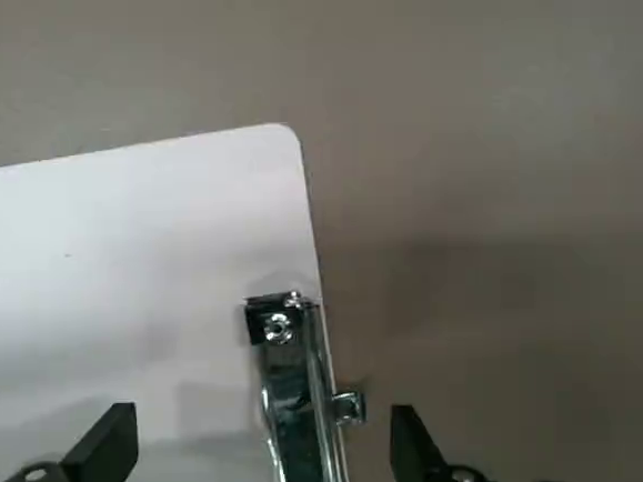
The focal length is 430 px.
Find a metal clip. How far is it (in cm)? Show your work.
Pixel: (303, 409)
Edges: (266, 417), (363, 400)
Size in pixels = √((363 - 266)² + (417 - 400)²) = 98 px
True size ≈ 3.9 cm
Distance from the camera = focal length · true size / size in pixels = 430 · 3.9 / 98 = 17.1 cm
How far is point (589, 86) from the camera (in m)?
0.160
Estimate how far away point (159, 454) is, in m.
0.174
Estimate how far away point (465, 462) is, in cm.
17.8
